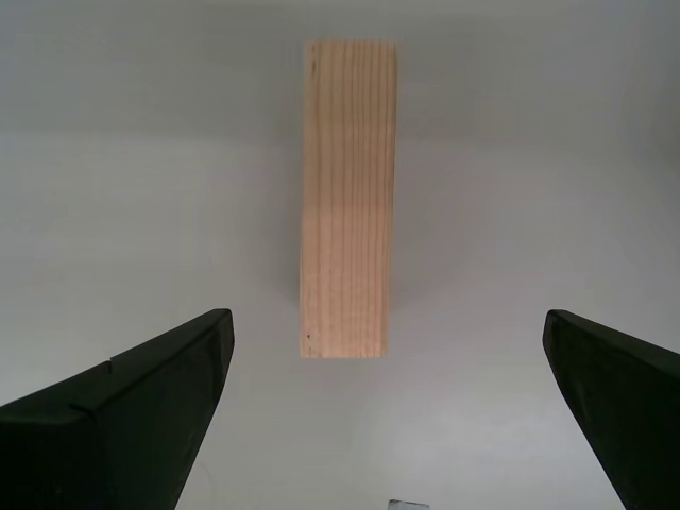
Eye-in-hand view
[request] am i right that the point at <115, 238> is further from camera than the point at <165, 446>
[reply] yes
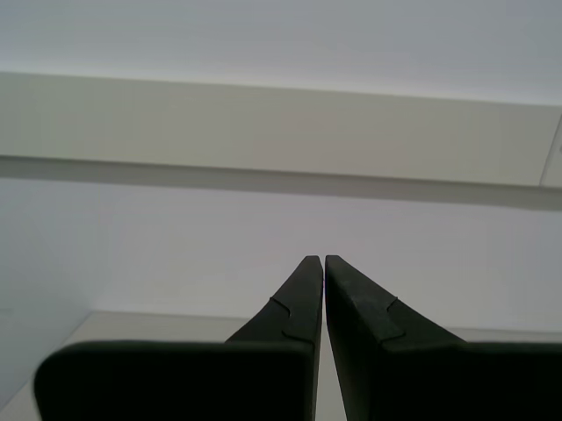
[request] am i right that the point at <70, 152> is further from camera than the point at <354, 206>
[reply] no
